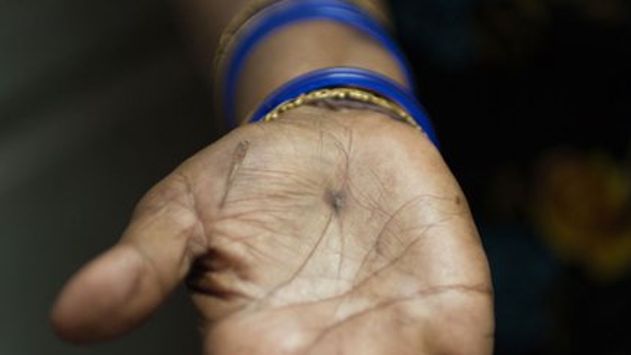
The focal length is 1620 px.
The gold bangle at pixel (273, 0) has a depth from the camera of 636 mm.
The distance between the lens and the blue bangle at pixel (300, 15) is 630 mm.
